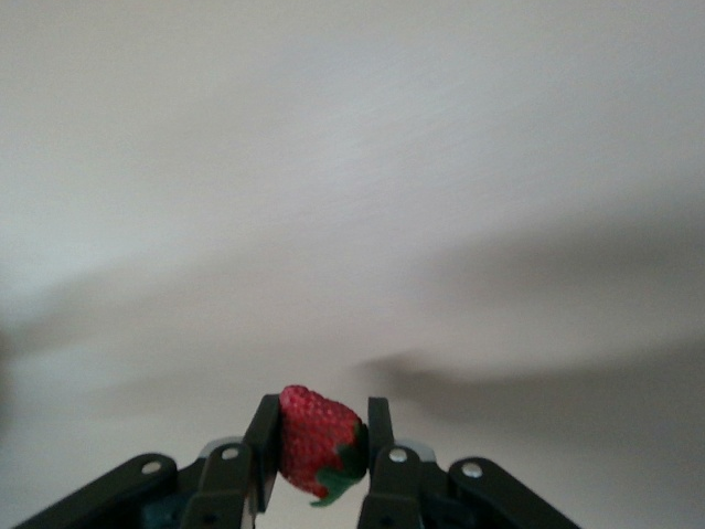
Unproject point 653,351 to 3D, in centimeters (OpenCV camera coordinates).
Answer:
(12.0, 3.5, 16.7)

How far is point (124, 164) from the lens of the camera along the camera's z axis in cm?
25.1

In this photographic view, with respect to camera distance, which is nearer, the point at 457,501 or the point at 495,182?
the point at 457,501

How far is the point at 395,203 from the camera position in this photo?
19.6 cm

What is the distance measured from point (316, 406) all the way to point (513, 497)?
6.6 centimetres

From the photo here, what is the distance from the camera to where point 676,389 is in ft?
0.546

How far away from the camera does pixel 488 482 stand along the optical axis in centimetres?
10.3

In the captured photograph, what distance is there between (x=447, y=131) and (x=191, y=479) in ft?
0.521

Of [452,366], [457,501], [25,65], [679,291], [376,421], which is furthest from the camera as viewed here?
[25,65]

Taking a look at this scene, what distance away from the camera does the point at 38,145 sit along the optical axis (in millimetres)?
274

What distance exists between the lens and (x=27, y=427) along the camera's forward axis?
12.65 inches

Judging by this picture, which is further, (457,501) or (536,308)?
(536,308)

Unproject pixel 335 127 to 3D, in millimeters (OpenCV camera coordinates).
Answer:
(-8, -65, 201)

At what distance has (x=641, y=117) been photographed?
6.23 inches

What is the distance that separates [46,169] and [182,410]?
0.177m

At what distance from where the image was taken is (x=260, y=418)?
0.459 ft

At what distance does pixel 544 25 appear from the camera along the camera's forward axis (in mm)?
165

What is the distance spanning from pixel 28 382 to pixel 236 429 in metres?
0.183

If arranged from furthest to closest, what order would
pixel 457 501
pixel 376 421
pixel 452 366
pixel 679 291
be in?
pixel 452 366, pixel 679 291, pixel 376 421, pixel 457 501

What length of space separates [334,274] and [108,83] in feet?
0.576

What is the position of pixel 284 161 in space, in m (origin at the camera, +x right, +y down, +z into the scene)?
(-0.034, -0.051, 0.214)

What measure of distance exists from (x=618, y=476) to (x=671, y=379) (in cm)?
4.8
